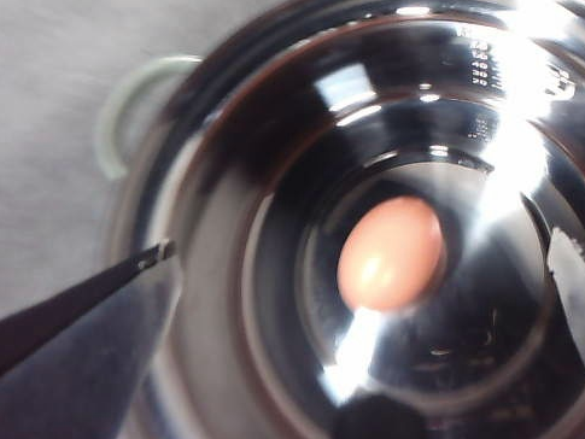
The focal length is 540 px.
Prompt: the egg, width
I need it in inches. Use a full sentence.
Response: The egg is roughly 2.0 inches across.

